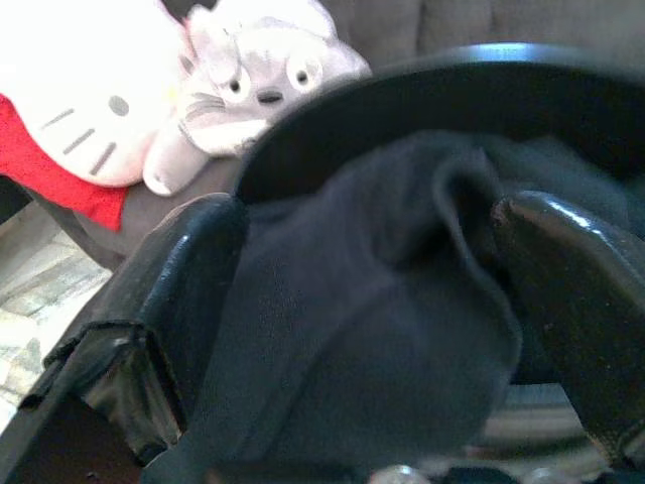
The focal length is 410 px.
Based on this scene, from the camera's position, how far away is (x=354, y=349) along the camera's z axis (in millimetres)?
138

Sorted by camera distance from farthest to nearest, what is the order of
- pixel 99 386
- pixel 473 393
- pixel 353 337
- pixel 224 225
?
pixel 353 337 → pixel 473 393 → pixel 224 225 → pixel 99 386

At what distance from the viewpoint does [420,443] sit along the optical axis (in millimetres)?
116

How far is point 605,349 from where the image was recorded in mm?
68

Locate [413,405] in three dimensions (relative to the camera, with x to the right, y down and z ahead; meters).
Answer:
(0.028, 0.051, 0.123)

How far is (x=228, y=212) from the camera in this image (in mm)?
87

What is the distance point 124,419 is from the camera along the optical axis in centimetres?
6.1

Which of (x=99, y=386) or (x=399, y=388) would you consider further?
(x=399, y=388)

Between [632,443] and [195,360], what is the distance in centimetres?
7.1

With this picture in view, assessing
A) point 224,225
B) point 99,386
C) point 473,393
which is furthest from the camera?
point 473,393

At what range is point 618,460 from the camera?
62 millimetres

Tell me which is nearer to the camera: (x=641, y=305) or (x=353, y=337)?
(x=641, y=305)

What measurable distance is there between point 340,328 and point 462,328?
4.1 cm

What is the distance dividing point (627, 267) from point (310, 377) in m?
0.095

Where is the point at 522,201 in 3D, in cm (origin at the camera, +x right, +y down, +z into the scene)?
(4.4, -0.8, 8.9)

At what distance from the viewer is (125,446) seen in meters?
0.063

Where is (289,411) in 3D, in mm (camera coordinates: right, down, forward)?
(-10, 55, 128)

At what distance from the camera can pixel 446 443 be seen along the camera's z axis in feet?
0.371

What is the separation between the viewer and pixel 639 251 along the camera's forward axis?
6.8 cm

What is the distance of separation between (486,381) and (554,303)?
4.5 centimetres

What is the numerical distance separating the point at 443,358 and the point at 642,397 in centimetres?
6.5
